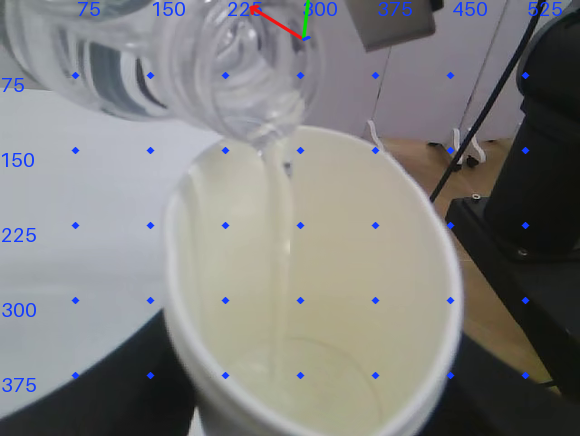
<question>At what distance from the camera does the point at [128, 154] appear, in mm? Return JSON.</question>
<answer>{"value_mm": 411}</answer>
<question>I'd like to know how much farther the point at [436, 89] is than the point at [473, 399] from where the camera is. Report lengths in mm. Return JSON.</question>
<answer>{"value_mm": 1925}</answer>
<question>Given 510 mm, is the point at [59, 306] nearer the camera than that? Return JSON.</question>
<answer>{"value": true}</answer>
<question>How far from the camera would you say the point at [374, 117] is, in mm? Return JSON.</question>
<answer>{"value_mm": 2007}</answer>
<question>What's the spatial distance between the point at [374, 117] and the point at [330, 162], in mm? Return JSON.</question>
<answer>{"value_mm": 1961}</answer>
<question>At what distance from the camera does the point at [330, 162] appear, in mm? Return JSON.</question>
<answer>{"value_mm": 117}</answer>
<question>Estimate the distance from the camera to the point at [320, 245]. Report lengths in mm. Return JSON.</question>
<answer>{"value_mm": 128}</answer>
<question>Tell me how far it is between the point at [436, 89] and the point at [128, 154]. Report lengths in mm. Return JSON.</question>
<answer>{"value_mm": 1832}</answer>
